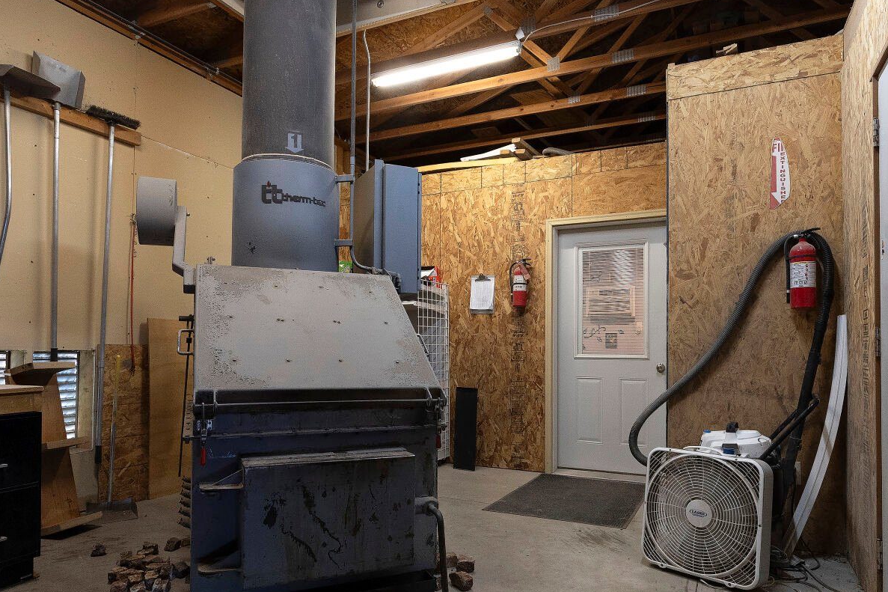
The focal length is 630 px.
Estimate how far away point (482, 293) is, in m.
5.72
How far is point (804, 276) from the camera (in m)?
3.17
